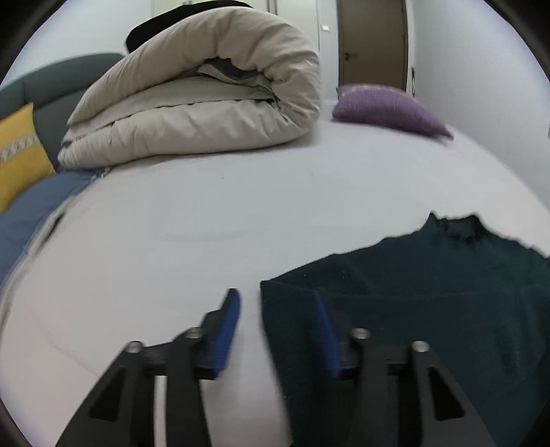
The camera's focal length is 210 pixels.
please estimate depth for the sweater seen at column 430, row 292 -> 0.146 meters.
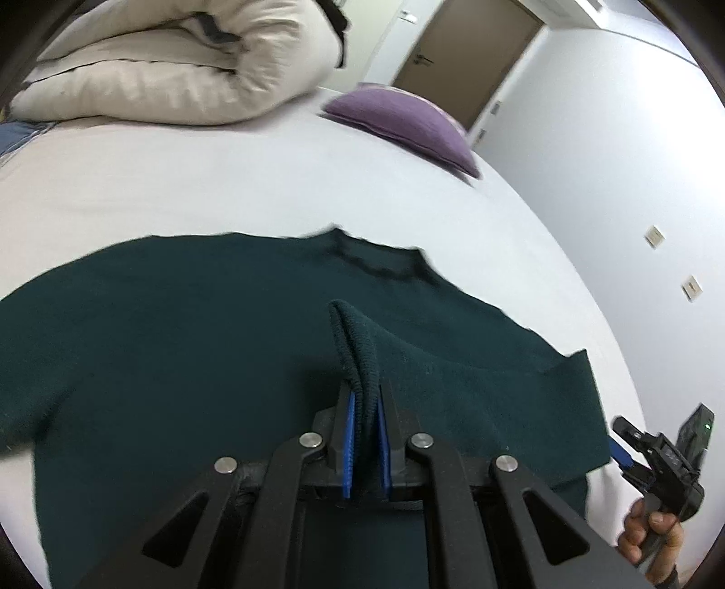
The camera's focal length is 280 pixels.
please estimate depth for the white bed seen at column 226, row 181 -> 0.259 meters.
